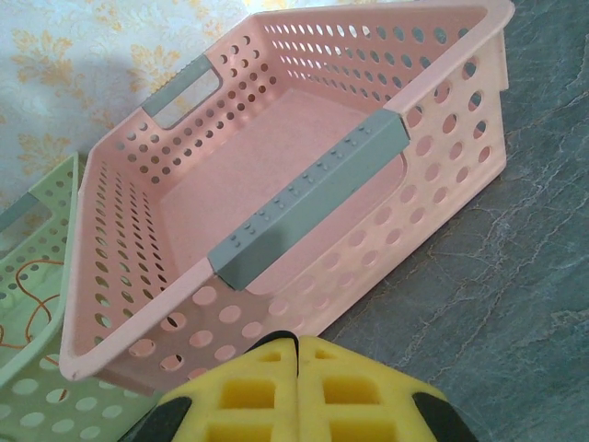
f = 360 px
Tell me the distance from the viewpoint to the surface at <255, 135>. 356 millimetres
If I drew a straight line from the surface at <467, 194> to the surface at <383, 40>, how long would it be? 99 millimetres
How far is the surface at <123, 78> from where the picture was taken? 352 millimetres
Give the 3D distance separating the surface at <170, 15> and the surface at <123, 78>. 77 millimetres
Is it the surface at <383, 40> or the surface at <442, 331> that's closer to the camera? the surface at <442, 331>
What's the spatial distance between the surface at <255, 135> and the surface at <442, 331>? 264 millimetres
